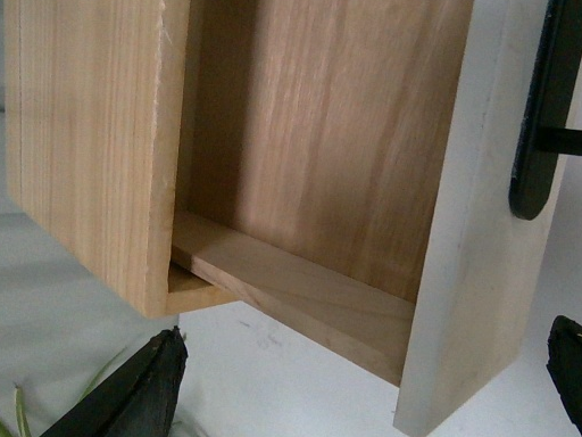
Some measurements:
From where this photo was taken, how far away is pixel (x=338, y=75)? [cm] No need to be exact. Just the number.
22
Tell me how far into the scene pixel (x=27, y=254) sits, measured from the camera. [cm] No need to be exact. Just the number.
46
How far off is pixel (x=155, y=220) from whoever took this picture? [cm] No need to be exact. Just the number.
19
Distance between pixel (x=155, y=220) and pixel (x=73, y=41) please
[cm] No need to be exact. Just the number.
12
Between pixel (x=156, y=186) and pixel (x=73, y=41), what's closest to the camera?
pixel (x=156, y=186)
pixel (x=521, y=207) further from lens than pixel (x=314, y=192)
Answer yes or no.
no
